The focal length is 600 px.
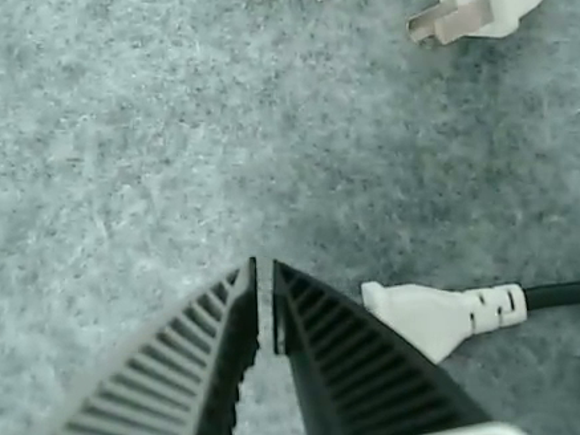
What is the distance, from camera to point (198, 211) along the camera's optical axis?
0.16 m

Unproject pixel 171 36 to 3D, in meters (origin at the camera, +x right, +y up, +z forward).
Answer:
(-0.032, 0.050, 0.165)

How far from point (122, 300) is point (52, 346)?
2.2 cm

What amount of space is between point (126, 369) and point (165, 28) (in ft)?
0.34

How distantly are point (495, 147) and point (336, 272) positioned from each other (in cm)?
5.2

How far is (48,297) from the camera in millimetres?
163

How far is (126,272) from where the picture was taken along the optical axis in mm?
161

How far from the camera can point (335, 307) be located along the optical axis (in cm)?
11.3

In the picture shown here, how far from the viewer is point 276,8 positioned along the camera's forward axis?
0.530ft

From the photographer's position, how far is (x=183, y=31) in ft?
0.54

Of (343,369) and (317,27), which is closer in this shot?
(343,369)

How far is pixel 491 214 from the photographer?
0.491 feet

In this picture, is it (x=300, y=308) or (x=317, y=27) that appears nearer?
(x=300, y=308)

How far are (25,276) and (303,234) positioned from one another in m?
0.07

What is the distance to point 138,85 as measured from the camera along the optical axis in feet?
0.54

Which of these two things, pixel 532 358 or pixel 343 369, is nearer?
pixel 343 369

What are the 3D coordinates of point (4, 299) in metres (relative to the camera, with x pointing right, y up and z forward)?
(-0.074, -0.021, 0.164)

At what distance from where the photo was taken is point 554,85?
15.0cm

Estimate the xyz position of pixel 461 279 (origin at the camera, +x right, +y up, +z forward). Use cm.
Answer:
(4.3, -1.6, 14.9)

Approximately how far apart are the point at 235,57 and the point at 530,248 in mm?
92

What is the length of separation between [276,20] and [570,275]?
101 mm
